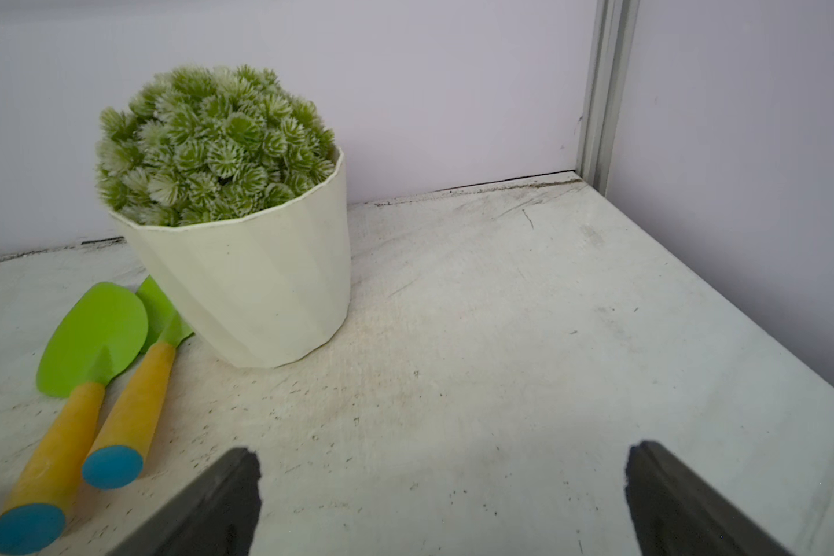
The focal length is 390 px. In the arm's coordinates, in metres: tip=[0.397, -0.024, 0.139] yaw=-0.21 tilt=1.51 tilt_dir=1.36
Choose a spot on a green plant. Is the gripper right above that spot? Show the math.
Green plant: pixel (216, 145)
Where the gripper would land: below the picture
Offset right in the picture: about -0.122 m
Offset up in the picture: about 0.152 m
Picture right, in the arm's axes = (cos(yaw), sin(yaw)) = (cos(-0.21), sin(-0.21)) = (0.978, -0.208)
Picture up, in the arm's axes = (-sin(yaw), cos(yaw)) = (0.208, 0.978)
Move = offset right * picture right + offset up * picture up = -0.122 * (0.978, -0.208) + 0.152 * (0.208, 0.978) = (-0.088, 0.174) m
Goal = tip + move = (0.397, -0.024) + (-0.088, 0.174) = (0.309, 0.150) m
Distance to move = sqrt((-0.088)^2 + 0.174^2) = 0.195 m
Lined up (within 0.02 m)? 0.195 >= 0.02, so no
